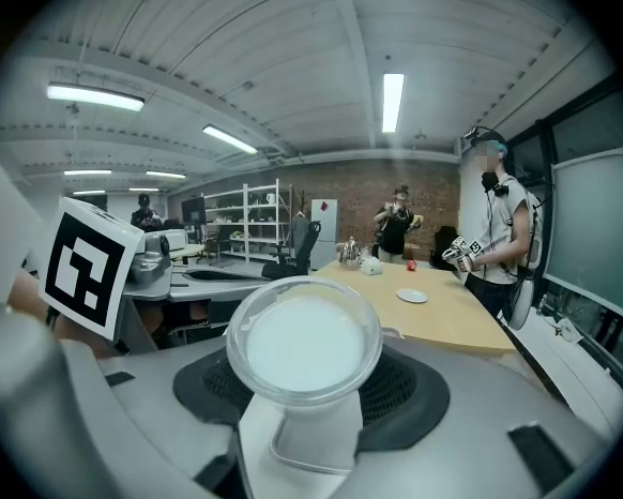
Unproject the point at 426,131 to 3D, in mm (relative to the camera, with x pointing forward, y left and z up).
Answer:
(2167, -2050, 2122)

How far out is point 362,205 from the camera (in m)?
3.398

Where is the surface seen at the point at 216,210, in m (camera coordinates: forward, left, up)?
(4.248, 2.741, 1.147)

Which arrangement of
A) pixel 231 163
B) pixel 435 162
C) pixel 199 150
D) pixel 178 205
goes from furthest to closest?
1. pixel 178 205
2. pixel 231 163
3. pixel 199 150
4. pixel 435 162

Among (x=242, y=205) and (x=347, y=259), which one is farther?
(x=242, y=205)

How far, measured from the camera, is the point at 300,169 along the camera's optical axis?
3.769 metres

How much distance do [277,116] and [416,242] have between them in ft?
11.596

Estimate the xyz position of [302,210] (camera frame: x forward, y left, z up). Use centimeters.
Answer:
(342.5, 19.4, 84.1)

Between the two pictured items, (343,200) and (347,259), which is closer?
(347,259)

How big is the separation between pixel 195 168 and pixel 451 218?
23.044ft

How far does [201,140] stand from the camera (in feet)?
8.865

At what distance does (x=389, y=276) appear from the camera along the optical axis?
39.67 inches

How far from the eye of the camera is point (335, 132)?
272.6 cm

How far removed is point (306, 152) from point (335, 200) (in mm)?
1763

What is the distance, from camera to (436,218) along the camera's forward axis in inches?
111.35

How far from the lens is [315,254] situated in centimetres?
337.9

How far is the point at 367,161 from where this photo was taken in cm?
319.0

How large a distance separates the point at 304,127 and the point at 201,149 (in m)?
2.557

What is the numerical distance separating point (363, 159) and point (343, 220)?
1436 millimetres

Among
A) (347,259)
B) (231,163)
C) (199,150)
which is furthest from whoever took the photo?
(231,163)

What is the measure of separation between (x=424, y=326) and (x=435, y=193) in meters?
3.423

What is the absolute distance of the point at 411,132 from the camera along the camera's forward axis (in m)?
2.328

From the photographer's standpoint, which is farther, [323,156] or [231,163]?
[231,163]
